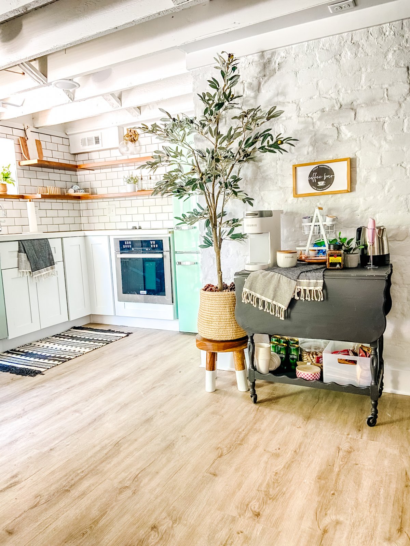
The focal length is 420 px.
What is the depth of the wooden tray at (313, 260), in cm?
243.9
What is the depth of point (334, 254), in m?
2.29
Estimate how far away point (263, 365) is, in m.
2.57
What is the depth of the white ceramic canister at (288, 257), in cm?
243.6
